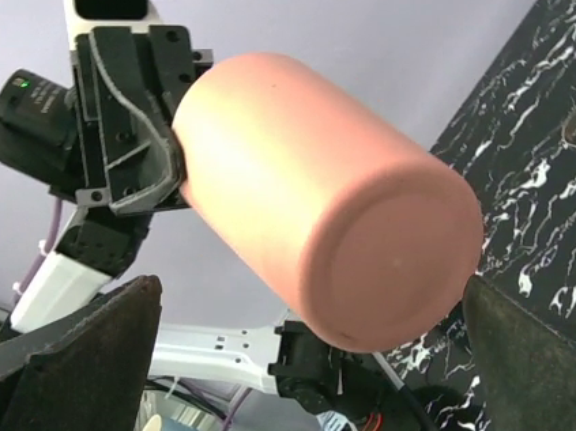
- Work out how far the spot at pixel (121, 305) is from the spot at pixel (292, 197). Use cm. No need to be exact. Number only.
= 6
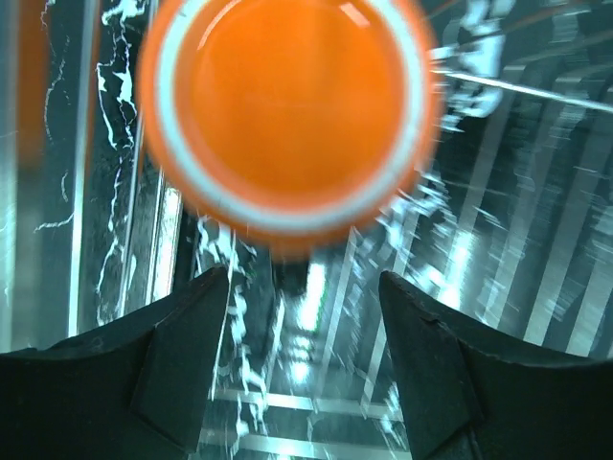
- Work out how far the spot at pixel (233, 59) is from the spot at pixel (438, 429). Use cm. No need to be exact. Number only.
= 10
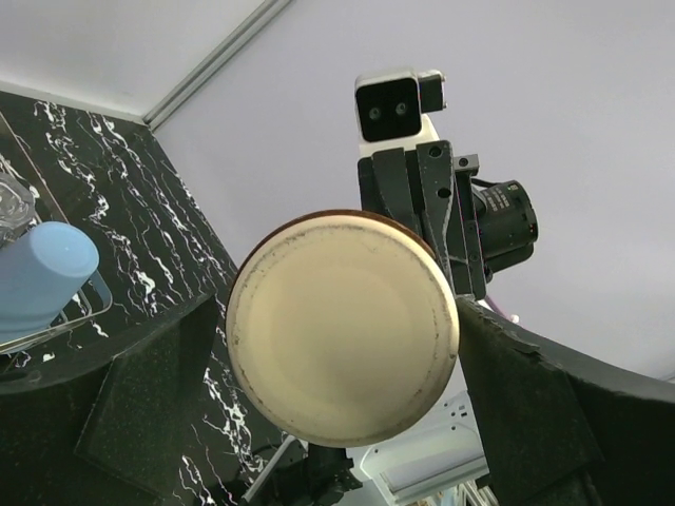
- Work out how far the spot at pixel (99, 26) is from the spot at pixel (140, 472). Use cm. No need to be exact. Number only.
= 79
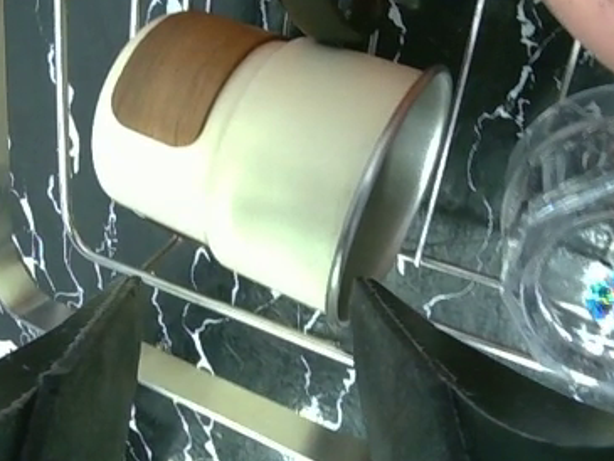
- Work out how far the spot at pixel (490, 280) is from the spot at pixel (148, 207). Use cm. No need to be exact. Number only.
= 13
